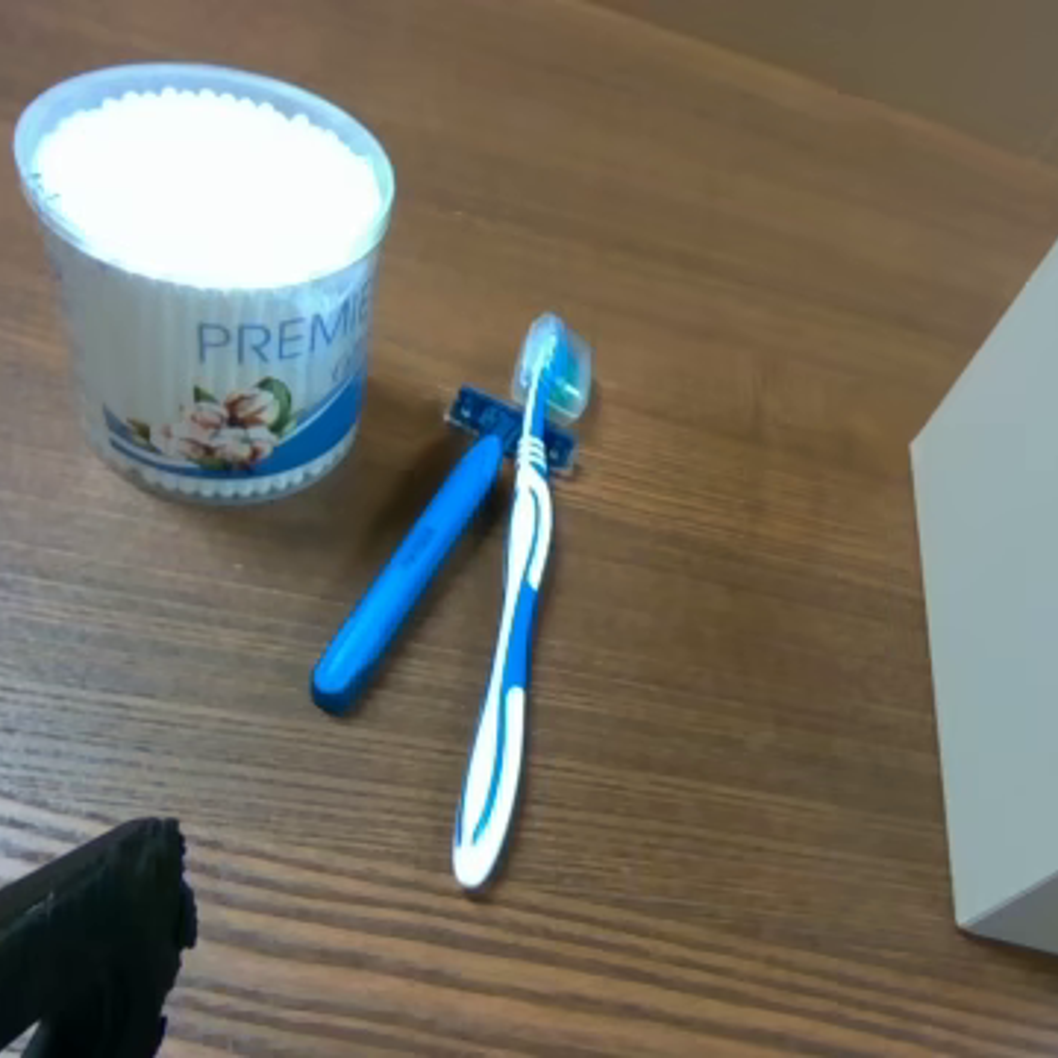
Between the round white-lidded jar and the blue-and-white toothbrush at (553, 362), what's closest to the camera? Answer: the round white-lidded jar
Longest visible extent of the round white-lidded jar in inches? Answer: 4.3 in
